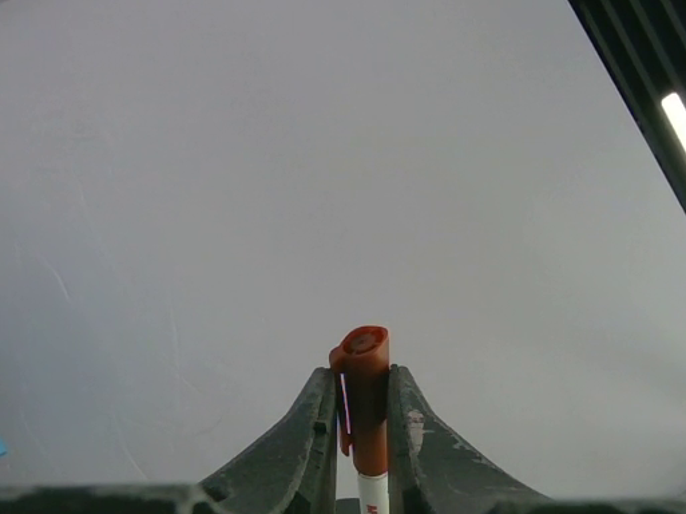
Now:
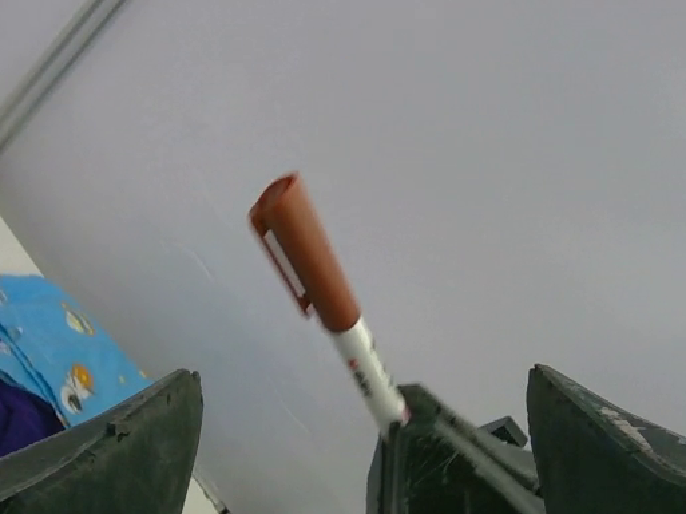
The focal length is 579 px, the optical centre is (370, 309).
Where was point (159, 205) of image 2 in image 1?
[24, 206]
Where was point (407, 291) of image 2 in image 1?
[283, 352]
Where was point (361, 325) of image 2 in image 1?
moved
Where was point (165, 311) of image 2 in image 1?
[1, 324]
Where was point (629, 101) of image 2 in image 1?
[511, 225]
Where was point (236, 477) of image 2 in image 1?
out of view
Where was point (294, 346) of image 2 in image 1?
[151, 388]
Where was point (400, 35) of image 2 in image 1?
[325, 111]
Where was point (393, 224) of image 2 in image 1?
[283, 285]
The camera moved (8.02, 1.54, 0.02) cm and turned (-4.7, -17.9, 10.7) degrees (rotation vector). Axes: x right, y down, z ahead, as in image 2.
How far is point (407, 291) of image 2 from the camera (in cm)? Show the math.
Same point in image 1: (283, 352)
Lens distortion: small
With the camera's turn undone = (283, 352) rotated by (4.7, 17.9, -10.7) degrees = (469, 303)
Parallax in x = 469 - 407 = 62 px
Pixels from centre = 469 - 370 = 99 px
Depth = (focal length × move right - pixels from centre × move ahead) / parallax = (579 × 8.02 - 99 × 0.02) / 62 = (4643.58 - 1.98) / 62 = 4641.6 / 62 = 74.9 cm
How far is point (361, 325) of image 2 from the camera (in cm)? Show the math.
Same point in image 1: it moved, so can't triangulate
Depth ≈ 15.3 cm
